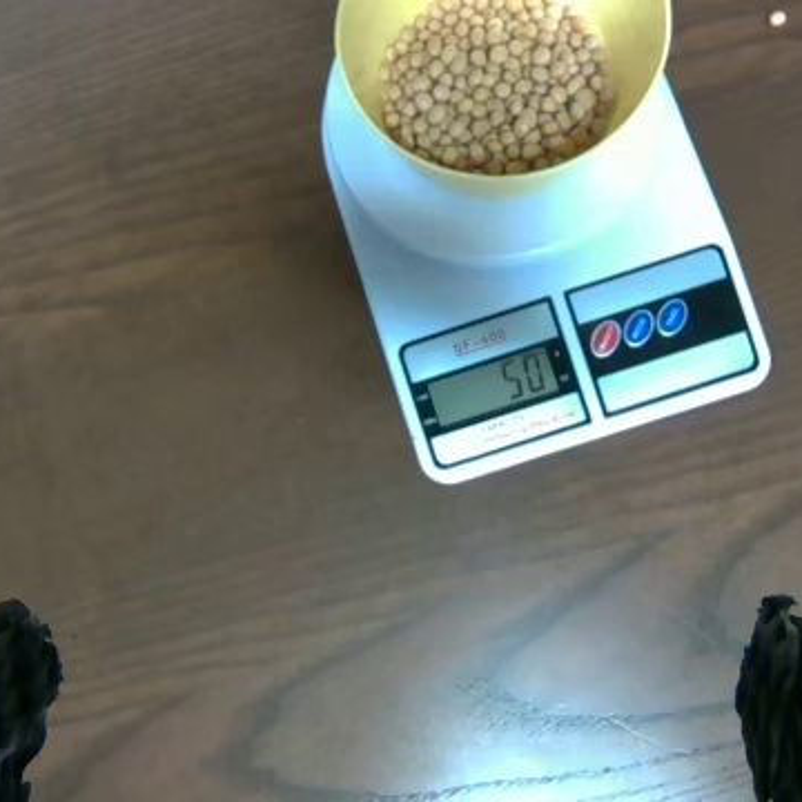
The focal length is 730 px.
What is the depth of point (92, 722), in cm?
31.9
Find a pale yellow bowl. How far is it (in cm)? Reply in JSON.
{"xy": [624, 36], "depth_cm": 27.8}
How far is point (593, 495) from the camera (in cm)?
31.2
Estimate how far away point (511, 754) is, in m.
0.30
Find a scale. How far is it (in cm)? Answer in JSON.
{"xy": [564, 308], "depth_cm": 30.3}
